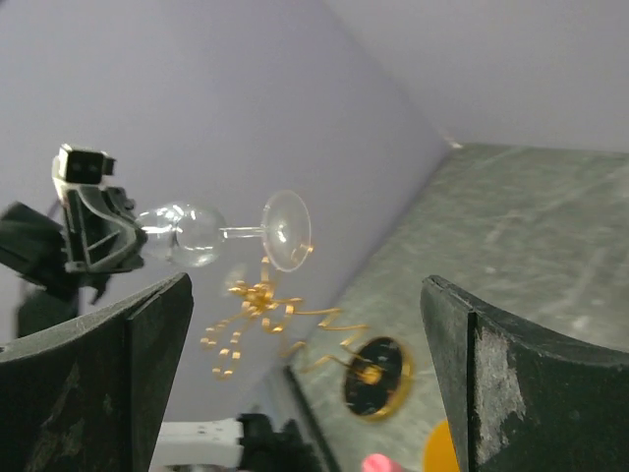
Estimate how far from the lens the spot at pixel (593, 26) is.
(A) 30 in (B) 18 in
(B)
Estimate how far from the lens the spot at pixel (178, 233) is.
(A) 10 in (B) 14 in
(B)
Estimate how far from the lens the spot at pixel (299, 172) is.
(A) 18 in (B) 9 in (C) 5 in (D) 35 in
(D)
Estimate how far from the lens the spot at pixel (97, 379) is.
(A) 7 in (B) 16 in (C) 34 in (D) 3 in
(D)
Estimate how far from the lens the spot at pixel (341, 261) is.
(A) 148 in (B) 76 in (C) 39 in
(C)
